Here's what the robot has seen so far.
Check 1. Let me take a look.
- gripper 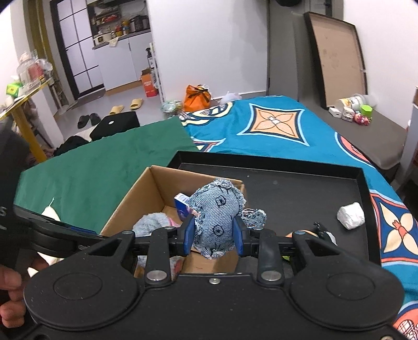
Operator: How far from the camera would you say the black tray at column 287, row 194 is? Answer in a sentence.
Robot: It's roughly 34.9 cm from the lens.
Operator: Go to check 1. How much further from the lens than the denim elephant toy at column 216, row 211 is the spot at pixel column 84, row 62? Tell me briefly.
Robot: Roughly 205.8 cm.
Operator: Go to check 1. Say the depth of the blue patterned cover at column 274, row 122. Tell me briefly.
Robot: Maybe 53.6 cm.
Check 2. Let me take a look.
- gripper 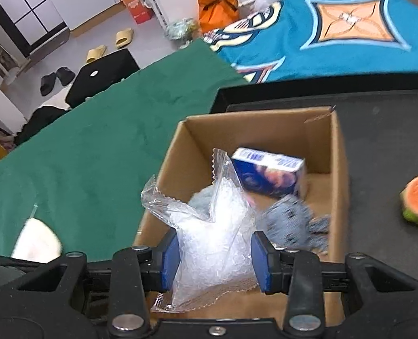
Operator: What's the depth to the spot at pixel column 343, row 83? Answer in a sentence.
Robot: The depth is 36.1 cm.
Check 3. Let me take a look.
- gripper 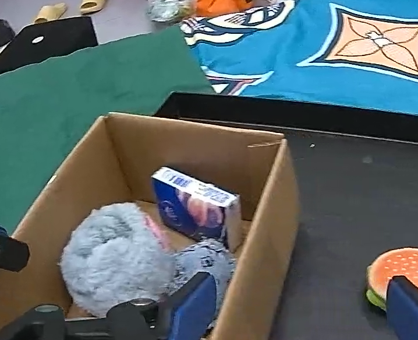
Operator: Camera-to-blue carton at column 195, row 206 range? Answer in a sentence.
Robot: It's roughly 32.1 cm from the lens.
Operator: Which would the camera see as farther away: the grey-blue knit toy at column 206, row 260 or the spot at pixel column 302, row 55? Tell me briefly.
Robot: the spot at pixel column 302, row 55
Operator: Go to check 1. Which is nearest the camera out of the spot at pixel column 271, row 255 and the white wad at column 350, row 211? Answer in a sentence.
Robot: The spot at pixel column 271, row 255 is closer to the camera.
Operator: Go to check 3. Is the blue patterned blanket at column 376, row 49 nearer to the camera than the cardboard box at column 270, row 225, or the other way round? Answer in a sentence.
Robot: It looks like the cardboard box is nearer.
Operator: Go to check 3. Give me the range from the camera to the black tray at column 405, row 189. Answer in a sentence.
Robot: It's about 36.0 cm away.
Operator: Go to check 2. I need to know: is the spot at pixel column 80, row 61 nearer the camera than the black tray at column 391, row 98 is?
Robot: No.
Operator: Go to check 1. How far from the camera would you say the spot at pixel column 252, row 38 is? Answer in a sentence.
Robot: That's 130.7 cm.
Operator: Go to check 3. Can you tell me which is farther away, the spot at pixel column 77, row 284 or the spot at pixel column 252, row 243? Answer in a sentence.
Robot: The spot at pixel column 77, row 284 is further.
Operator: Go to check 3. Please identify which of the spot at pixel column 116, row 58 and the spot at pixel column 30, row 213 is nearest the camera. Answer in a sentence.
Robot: That's the spot at pixel column 30, row 213.
